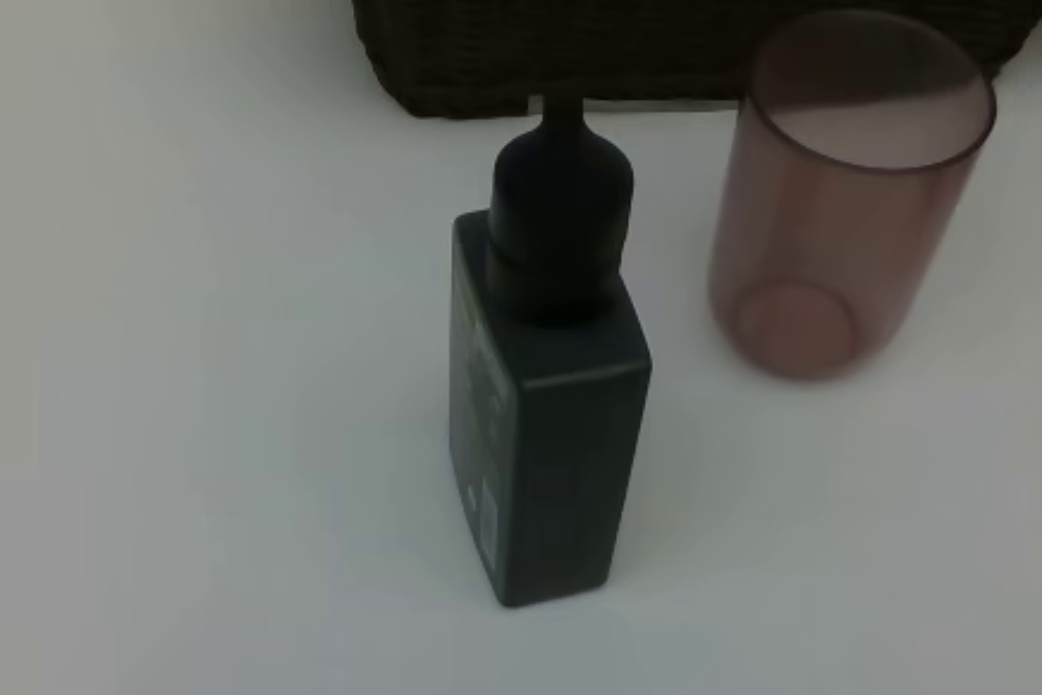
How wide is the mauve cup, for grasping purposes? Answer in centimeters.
7 cm
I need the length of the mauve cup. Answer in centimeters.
11 cm
